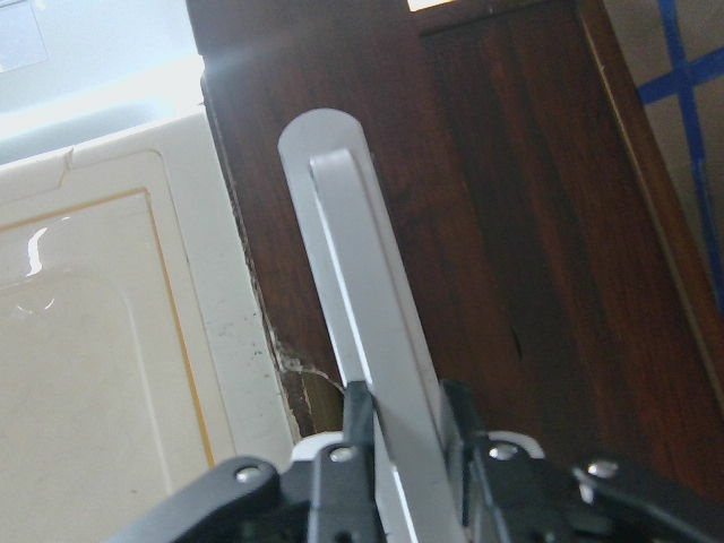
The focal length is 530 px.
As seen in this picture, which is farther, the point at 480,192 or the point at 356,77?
the point at 480,192

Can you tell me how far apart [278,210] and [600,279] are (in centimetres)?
15.6

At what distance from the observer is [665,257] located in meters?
0.251

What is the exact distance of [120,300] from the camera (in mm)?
260

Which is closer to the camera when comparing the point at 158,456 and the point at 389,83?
the point at 389,83

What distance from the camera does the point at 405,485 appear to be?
0.143 meters

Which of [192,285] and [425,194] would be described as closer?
[425,194]

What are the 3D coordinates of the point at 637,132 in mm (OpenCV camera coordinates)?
(131, -67, 259)

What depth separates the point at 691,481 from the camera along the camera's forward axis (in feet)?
0.781

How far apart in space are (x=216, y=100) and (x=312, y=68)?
37mm

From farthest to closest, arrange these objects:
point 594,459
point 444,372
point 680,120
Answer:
point 680,120
point 444,372
point 594,459

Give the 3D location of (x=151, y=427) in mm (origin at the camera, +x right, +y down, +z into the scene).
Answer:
(-105, 75, 252)

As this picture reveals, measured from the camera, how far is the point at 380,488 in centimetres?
14.8

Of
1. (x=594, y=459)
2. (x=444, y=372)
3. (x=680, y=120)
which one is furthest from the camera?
(x=680, y=120)

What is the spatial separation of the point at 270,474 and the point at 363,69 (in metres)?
0.149

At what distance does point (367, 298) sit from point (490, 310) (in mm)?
58

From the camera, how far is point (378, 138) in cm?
19.3

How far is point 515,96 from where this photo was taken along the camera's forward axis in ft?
0.862

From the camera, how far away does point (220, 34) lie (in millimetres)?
198

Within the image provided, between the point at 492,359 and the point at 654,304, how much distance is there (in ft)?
0.362

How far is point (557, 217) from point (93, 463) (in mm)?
250

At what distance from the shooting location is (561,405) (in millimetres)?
243

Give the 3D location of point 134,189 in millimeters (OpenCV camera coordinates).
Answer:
(-119, -40, 266)
